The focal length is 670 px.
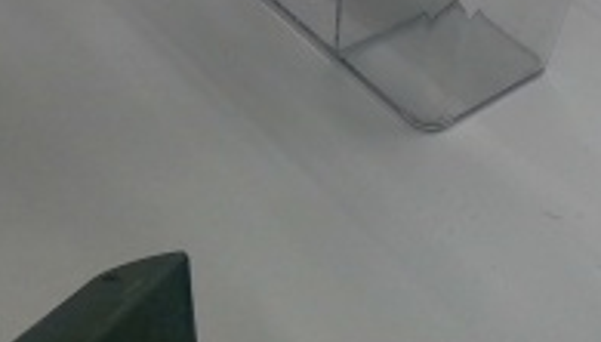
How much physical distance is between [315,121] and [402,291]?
61mm

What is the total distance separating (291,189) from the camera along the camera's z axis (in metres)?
0.18

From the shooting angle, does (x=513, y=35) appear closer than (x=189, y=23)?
Yes

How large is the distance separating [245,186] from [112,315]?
0.10 meters

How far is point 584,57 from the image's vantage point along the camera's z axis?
0.22 metres

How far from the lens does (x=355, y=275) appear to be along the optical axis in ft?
0.54

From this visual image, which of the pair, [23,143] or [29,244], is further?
[23,143]

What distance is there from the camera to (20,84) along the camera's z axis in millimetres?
207

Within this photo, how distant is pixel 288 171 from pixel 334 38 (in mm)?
50

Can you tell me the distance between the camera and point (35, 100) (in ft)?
0.67

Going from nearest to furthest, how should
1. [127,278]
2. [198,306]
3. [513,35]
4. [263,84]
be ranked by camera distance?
[127,278]
[198,306]
[513,35]
[263,84]

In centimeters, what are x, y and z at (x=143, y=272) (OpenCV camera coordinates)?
(-2.0, 1.3, 9.0)

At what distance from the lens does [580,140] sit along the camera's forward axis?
0.20 metres

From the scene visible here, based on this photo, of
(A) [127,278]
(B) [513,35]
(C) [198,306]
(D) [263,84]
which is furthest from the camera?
(D) [263,84]

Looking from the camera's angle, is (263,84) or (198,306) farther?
(263,84)

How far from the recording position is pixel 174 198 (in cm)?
18.0

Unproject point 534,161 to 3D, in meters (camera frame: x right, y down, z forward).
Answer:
(0.069, -0.003, 0.190)

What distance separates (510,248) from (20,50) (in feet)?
0.50

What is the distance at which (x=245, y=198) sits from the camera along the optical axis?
18.1 cm

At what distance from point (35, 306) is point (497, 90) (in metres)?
0.14

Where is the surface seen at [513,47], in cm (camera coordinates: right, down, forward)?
(6.2, -3.6, 19.2)

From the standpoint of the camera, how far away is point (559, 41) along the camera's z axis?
0.748ft

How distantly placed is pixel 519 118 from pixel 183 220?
104mm
